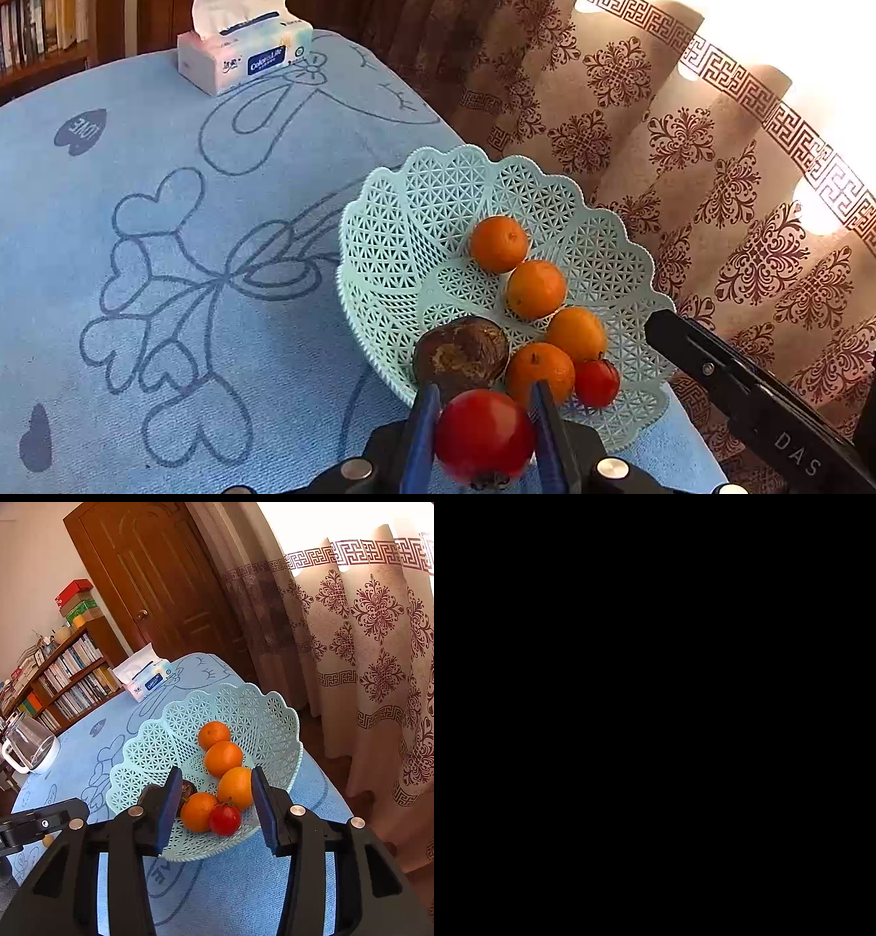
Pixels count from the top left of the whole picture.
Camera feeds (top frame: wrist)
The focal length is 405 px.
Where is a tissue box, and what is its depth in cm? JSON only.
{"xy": [246, 51], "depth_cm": 28.5}
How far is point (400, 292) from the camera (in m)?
0.243
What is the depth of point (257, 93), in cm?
30.8
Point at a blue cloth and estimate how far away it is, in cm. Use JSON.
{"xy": [159, 283], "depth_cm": 18.4}
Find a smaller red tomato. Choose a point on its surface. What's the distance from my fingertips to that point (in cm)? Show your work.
Where the fingertips would meet: pixel (483, 393), depth ≈ 13.1 cm
Smaller red tomato: pixel (596, 382), depth ≈ 21.6 cm
Forward = object depth − fingertip depth = 21.6 − 13.1 = 8.5 cm
Right of the fingertips ≈ 6.3 cm
Down from the fingertips ≈ 1.8 cm
Distance = √(forward² + right² + down²) = √(8.5² + 6.3² + 1.8²) = 10.7 cm
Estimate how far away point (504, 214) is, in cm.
30.1
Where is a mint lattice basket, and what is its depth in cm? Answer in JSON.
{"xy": [409, 221], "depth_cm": 25.9}
